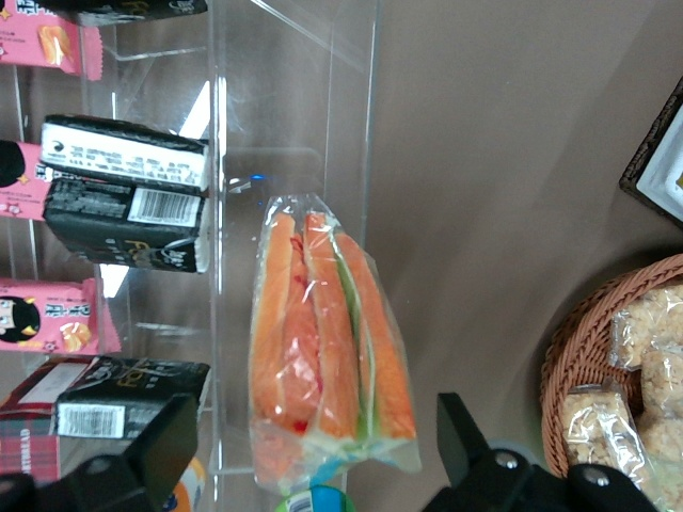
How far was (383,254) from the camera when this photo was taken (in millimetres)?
377

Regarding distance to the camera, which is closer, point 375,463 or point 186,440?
point 186,440

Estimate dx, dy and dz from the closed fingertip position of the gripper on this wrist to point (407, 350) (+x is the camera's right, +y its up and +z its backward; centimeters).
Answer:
(6.9, -3.8, -24.6)

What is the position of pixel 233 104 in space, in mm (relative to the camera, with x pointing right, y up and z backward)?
(-91, 123, -331)

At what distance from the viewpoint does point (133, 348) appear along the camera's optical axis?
353 mm

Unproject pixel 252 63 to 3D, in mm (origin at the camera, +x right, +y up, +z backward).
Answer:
(-75, 154, -326)

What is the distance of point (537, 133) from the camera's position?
14.71 inches

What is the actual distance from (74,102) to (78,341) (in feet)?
0.593

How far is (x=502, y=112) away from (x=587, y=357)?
0.255 meters

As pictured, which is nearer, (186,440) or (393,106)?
(186,440)

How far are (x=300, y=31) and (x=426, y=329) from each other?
28.5 centimetres

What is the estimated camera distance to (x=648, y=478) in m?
0.372

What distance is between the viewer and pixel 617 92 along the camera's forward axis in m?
0.376

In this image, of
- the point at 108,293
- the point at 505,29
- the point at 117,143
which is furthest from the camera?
the point at 505,29

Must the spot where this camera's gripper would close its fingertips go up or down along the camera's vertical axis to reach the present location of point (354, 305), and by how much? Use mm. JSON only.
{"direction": "up", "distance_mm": 35}

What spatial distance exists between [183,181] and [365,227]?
0.193m

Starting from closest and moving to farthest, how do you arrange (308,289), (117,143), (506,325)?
(308,289) < (117,143) < (506,325)

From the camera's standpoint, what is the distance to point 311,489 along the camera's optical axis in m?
0.235

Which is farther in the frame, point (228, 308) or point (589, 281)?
point (589, 281)

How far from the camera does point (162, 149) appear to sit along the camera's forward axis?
0.199 meters

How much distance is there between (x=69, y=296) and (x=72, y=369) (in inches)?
2.48

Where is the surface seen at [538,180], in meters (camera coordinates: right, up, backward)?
(0.180, 0.071, -0.383)

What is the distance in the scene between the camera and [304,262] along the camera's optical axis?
17.1cm

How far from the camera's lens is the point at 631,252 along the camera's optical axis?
1.360 feet

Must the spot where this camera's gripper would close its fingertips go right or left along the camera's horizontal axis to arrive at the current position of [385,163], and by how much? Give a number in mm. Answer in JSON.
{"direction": "right", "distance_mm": 44}

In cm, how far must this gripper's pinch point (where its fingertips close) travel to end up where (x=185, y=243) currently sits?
11.1

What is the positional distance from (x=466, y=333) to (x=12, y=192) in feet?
1.252
